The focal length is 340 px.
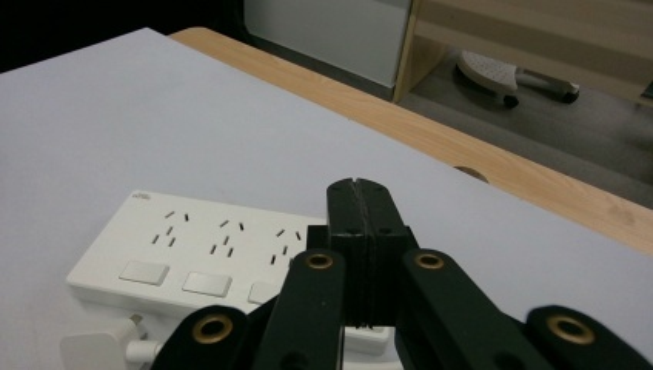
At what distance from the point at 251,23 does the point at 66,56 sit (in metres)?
1.402

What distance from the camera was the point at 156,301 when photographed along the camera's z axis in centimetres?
21.2

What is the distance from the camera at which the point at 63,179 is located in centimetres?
30.9

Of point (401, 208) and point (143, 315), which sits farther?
point (401, 208)

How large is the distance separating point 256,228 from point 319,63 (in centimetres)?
150.1

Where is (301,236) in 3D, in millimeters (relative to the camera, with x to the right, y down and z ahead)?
(-18, 38, 248)

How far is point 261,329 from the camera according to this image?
0.207 ft

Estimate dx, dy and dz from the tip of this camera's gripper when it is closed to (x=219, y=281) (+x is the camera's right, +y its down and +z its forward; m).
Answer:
(-0.079, 0.057, 0.107)

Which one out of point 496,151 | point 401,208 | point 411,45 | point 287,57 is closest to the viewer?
point 401,208

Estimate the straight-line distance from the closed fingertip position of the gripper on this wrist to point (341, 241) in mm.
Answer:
35

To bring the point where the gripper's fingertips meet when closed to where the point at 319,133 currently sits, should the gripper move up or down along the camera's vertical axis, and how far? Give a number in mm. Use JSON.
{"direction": "up", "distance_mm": 64}

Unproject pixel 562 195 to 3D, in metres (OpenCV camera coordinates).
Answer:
(0.253, 0.011, 0.355)

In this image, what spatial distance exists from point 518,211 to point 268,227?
0.751 feet

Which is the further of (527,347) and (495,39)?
(495,39)

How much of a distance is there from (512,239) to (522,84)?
1.816m

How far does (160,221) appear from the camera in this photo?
0.827 ft

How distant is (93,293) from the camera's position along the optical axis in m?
0.219

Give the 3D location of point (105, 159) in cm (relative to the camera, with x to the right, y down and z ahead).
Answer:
(-21.9, -2.5, 33.0)

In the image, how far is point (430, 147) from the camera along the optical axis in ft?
1.319

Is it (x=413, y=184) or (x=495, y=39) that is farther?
(x=495, y=39)

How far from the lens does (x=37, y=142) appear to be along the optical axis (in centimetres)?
34.3

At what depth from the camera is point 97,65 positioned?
45.9 cm

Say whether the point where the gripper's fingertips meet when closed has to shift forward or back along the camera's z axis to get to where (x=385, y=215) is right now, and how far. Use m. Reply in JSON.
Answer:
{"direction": "back", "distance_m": 0.025}

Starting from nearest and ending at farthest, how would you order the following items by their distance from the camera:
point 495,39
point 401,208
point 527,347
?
point 527,347 < point 401,208 < point 495,39

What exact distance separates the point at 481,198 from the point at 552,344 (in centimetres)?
29.0

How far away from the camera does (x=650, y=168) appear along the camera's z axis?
133.5cm

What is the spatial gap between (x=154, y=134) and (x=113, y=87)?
0.414 ft
